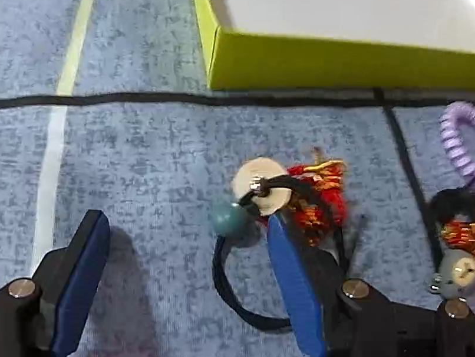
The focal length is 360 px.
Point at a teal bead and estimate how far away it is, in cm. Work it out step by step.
Position in the image: (233, 219)
Opposite edges: (212, 210), (246, 230)
Size in pixels = √((246 - 212)² + (230 - 210)²) = 39 px
Real size ≈ 1.4 cm
Distance = focal length · real size / size in pixels = 360 · 1.4 / 39 = 12.9 cm
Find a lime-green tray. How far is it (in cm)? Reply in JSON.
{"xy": [239, 60], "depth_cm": 14.8}
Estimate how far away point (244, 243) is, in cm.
12.3
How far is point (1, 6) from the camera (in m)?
0.196
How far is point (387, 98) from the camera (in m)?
0.167
